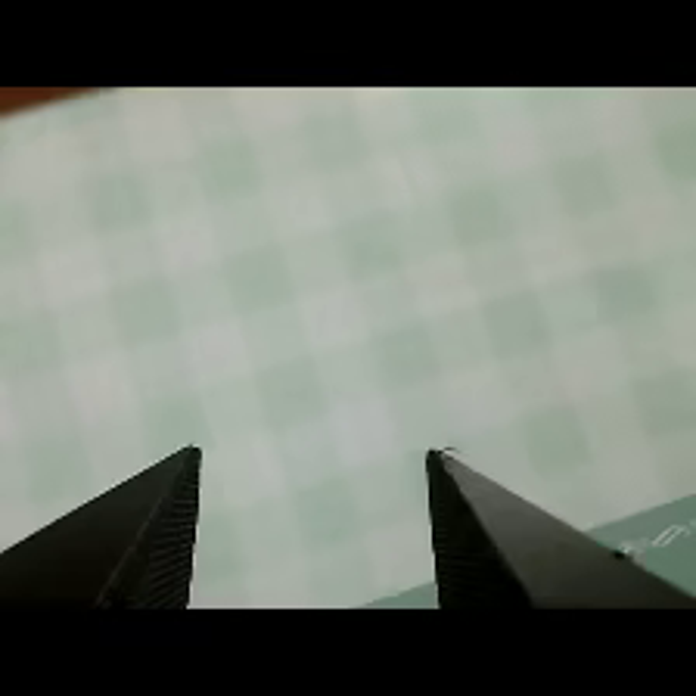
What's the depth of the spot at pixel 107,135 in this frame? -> 50.6cm
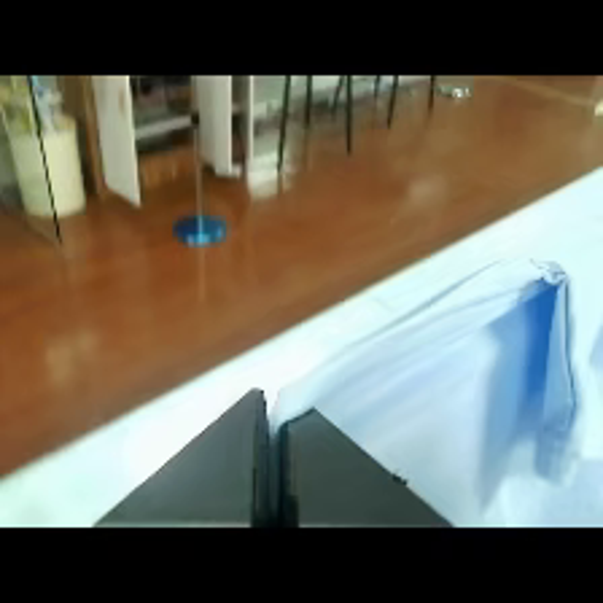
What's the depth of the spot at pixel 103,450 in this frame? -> 88.9cm
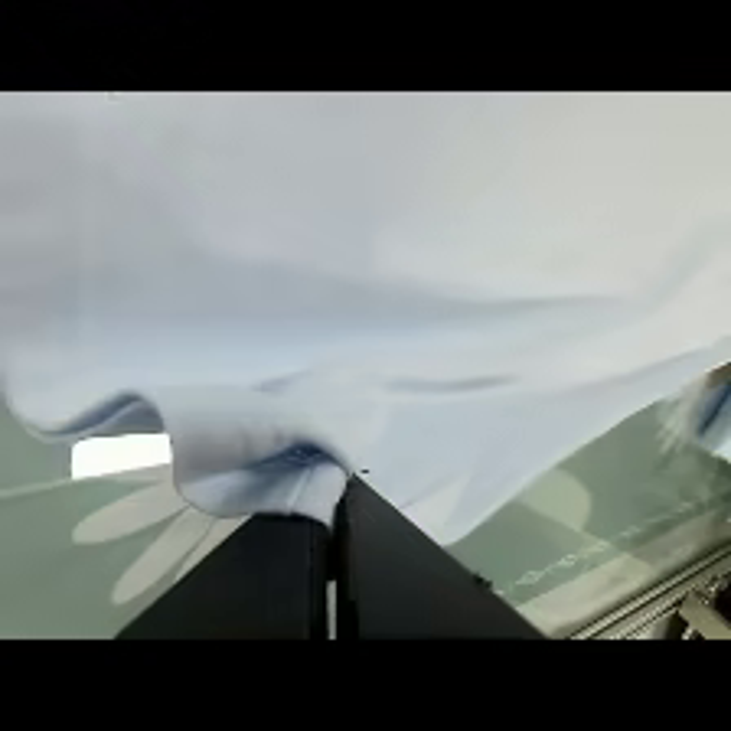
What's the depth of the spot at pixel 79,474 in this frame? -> 18.4cm
